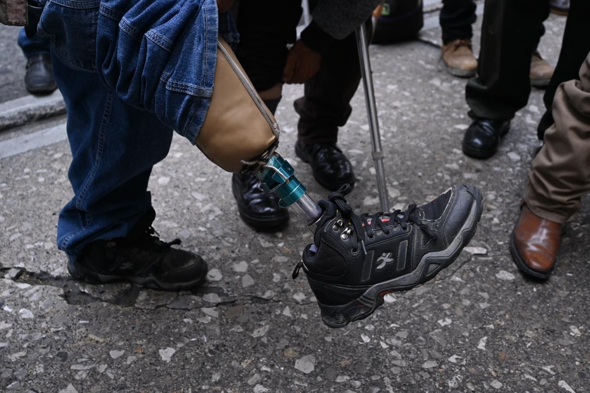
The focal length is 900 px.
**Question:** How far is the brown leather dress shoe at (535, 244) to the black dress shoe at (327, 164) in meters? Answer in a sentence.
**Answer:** The distance of the brown leather dress shoe at (535, 244) from the black dress shoe at (327, 164) is about 0.48 m.

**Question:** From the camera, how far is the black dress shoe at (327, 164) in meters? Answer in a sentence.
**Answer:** The black dress shoe at (327, 164) has a depth from the camera of 1.90 m.

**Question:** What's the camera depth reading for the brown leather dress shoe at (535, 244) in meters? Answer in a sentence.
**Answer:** As far as I can tell, the brown leather dress shoe at (535, 244) is 1.64 m from the camera.

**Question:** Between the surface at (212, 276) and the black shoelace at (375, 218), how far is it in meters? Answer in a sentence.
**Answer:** The distance of the black shoelace at (375, 218) from the surface at (212, 276) is about 0.41 m.

